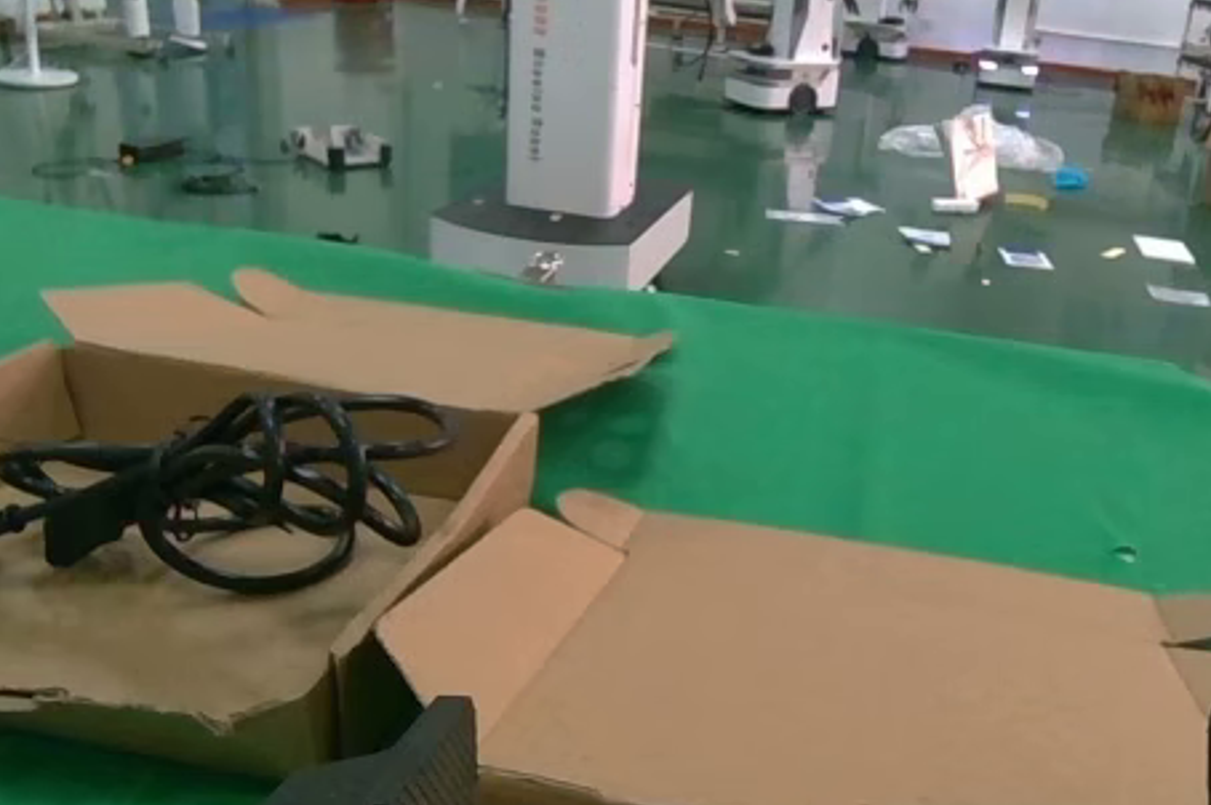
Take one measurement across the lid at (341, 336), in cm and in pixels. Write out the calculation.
Actual size ≈ 30.9 cm
Opposite edges: (49, 290), (613, 379)
Size in pixels = √((613 - 49)² + (379 - 290)²) = 571 px
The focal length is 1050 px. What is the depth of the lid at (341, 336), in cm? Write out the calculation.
Distance from the camera = focal length · actual size / size in pixels = 1050 · 30.9 / 571 = 56.8 cm
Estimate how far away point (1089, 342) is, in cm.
299.3
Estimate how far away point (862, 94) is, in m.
6.38
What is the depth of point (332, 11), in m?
7.18
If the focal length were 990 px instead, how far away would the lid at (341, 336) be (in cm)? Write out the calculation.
Distance from the camera = focal length · actual size / size in pixels = 990 · 30.9 / 571 = 53.6 cm
